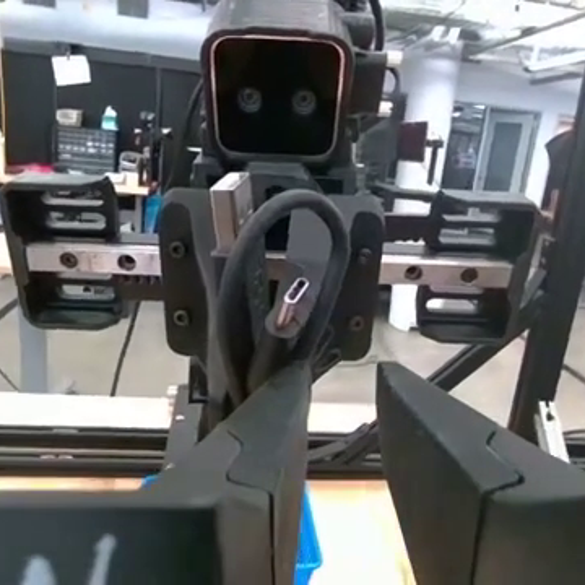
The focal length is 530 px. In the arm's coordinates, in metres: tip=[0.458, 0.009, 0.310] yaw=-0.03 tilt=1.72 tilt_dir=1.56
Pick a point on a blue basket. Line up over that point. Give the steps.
Blue basket: at (311, 559)
Where the gripper would land: below the image
Gap right in the image ≈ 0.026 m
Gap up in the image ≈ 0.275 m
Image right, in the arm's axes = (cos(yaw), sin(yaw)) = (cos(-0.03), sin(-0.03)) = (1.000, -0.030)
Image up, in the arm's axes = (-sin(yaw), cos(yaw)) = (0.030, 1.000)
Move = gap right × image right + gap up × image up = 0.026 × (1.000, -0.030) + 0.275 × (0.030, 1.000) = (0.034, 0.274) m
Target = tip + move = (0.458, 0.009) + (0.034, 0.274) = (0.492, 0.283) m
Length of the move = √(0.034² + 0.274²) = 0.276 m
Lined up before moving (within 0.02 m)? 0.276 ≥ 0.02, so no
